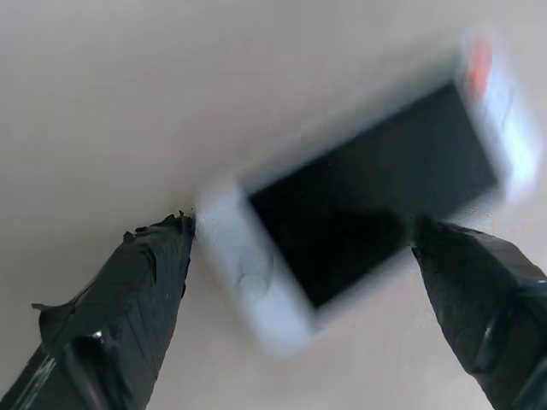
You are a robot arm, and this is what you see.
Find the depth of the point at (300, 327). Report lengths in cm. 9.9
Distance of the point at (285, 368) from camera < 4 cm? No.
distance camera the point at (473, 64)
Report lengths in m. 0.111
